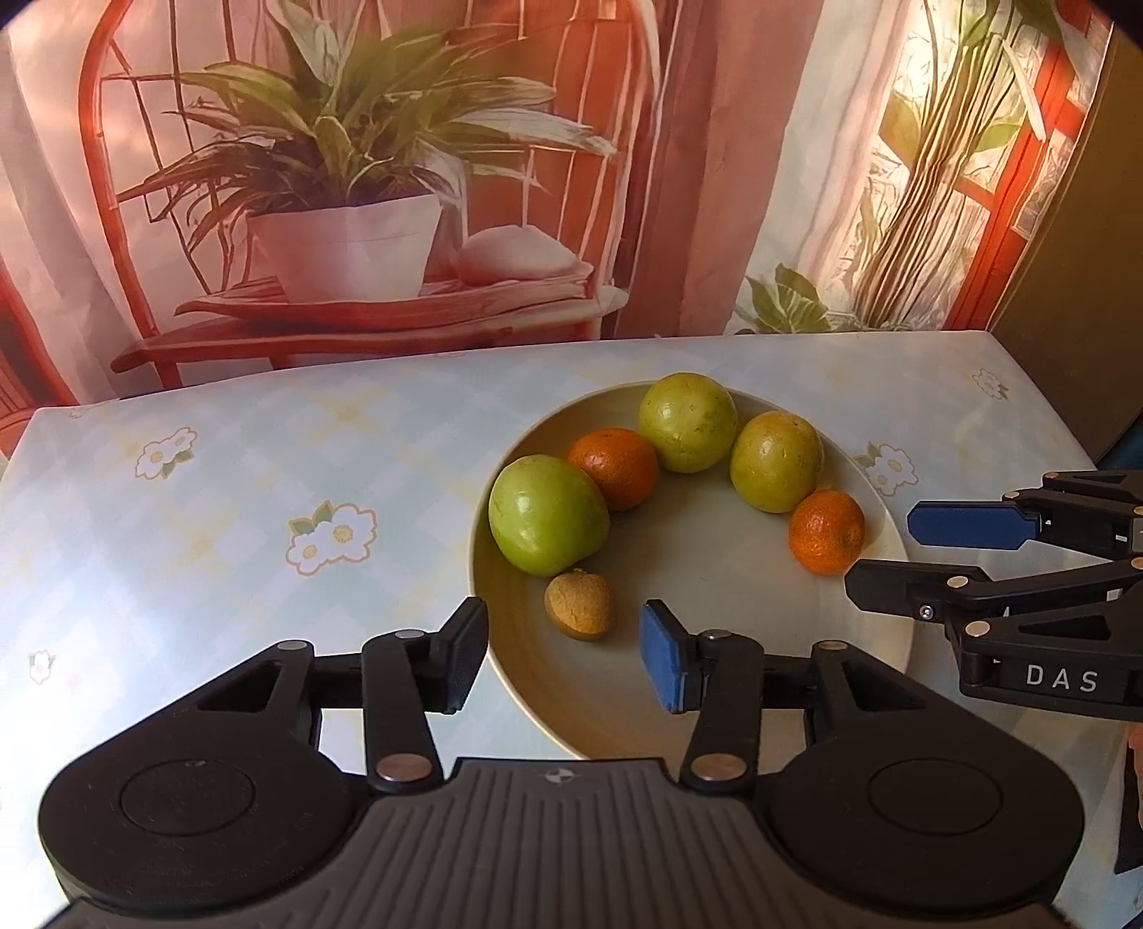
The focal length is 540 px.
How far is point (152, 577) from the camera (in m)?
0.208
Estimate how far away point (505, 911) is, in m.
0.038
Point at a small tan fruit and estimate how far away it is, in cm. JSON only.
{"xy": [577, 598], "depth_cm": 19.1}
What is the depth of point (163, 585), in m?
0.207
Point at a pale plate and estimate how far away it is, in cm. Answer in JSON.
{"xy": [696, 547], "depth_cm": 23.3}
